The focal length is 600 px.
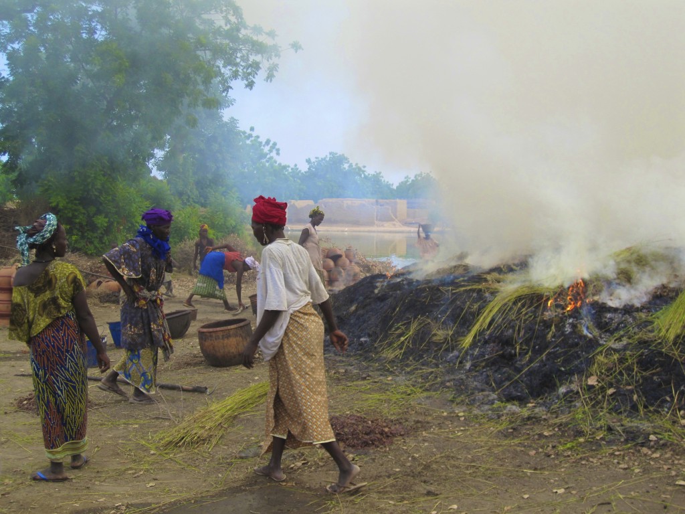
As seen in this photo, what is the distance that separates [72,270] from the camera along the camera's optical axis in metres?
3.97

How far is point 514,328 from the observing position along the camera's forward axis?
225 inches

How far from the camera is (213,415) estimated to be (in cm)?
500

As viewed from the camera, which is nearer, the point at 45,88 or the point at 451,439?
the point at 451,439

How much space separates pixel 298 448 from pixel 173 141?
1928 cm

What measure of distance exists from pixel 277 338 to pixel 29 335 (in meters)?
1.66

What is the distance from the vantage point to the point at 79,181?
15.3 metres

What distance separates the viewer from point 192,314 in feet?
30.5

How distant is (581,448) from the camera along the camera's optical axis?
408 centimetres

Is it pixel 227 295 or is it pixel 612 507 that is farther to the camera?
pixel 227 295

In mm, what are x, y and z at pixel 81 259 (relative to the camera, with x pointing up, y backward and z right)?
(-56, -14477, -6266)

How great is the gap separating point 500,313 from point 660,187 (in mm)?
2560

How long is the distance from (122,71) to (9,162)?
360 centimetres

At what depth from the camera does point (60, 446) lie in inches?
155

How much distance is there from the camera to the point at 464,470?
391 cm

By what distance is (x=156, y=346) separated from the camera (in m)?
5.55

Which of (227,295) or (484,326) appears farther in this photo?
(227,295)

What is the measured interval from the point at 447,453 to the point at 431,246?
27.3 feet

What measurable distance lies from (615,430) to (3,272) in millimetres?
8641

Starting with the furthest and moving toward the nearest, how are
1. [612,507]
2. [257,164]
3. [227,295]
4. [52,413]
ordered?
[257,164], [227,295], [52,413], [612,507]

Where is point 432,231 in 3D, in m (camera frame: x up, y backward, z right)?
(0.55, -13.30, 1.99)

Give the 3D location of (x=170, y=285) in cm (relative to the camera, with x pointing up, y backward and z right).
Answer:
(-60, -1277, -364)

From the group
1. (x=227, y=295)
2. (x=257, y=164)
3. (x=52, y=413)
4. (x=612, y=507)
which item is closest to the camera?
(x=612, y=507)
